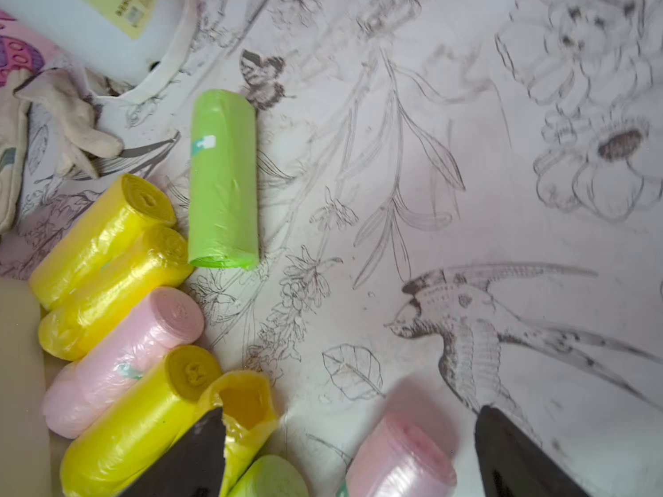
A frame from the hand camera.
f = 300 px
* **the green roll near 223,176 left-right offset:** left by 10cm
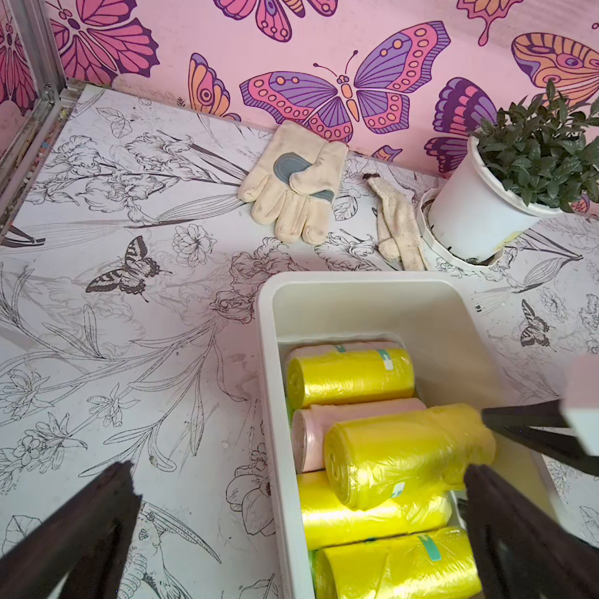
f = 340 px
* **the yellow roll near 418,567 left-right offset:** right by 9cm
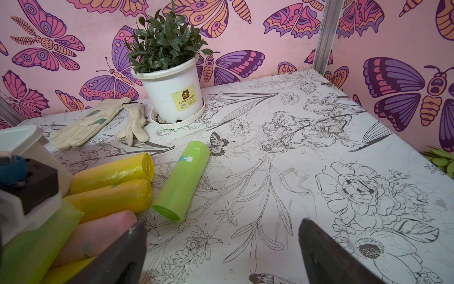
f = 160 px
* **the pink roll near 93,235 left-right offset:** left by 18cm
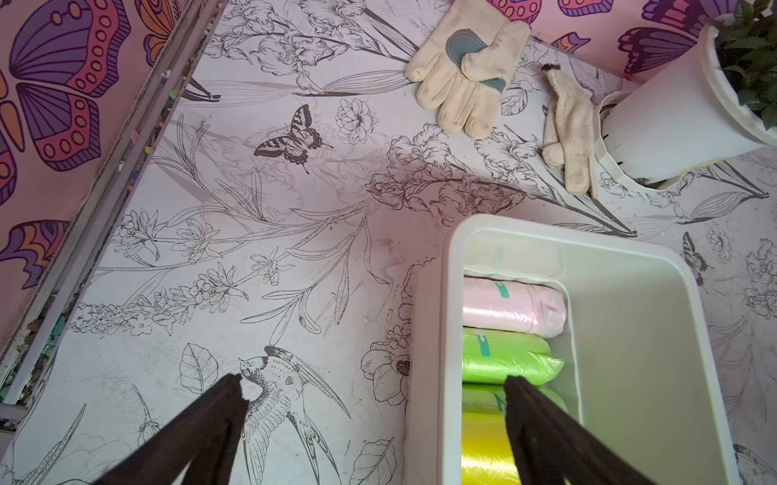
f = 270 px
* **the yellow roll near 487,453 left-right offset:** right by 9cm
